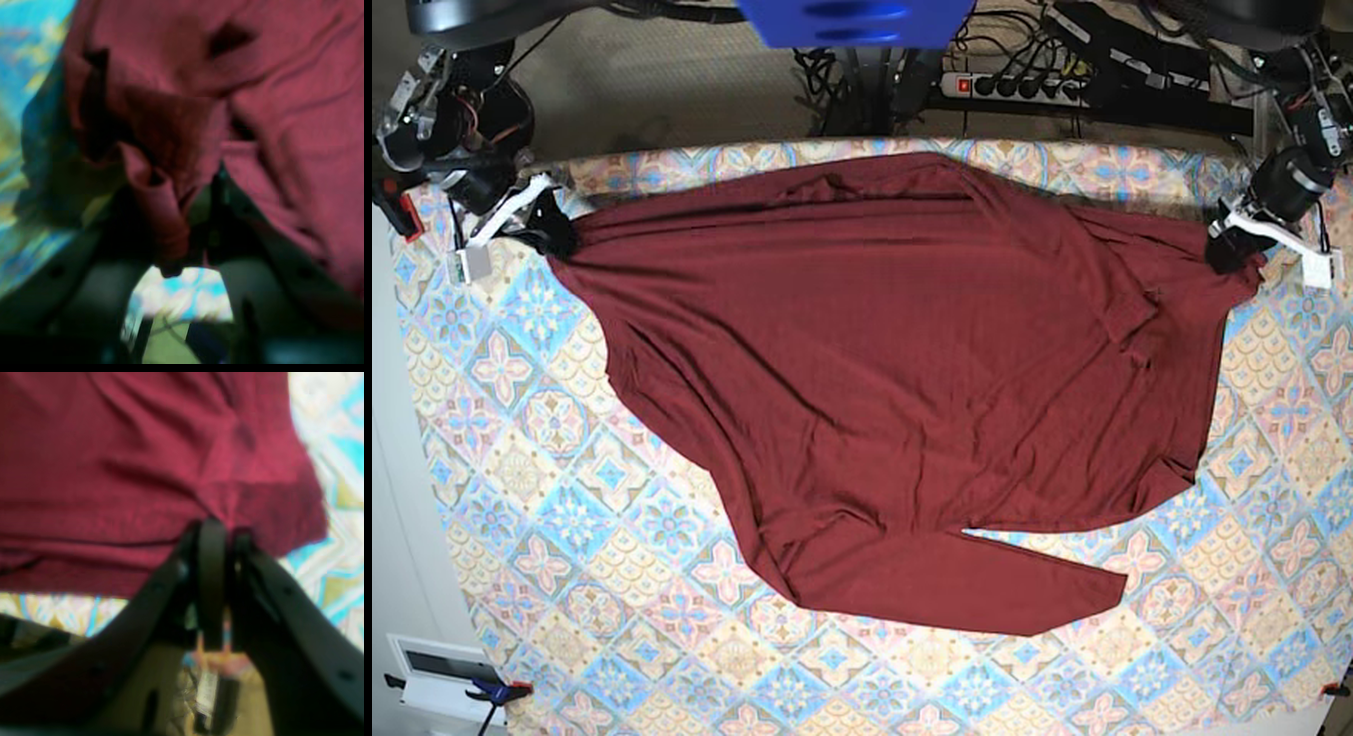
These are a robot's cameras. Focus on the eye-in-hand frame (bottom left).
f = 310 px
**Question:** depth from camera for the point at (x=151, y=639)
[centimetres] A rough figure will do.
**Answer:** 7

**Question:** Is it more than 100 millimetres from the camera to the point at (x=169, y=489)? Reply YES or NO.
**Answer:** YES.

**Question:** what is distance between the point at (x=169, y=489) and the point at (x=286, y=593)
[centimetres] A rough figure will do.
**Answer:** 13

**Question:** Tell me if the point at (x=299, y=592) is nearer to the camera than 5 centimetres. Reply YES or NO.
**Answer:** NO.

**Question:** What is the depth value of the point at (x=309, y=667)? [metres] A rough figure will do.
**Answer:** 0.06

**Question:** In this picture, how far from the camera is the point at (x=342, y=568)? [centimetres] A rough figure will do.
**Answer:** 16

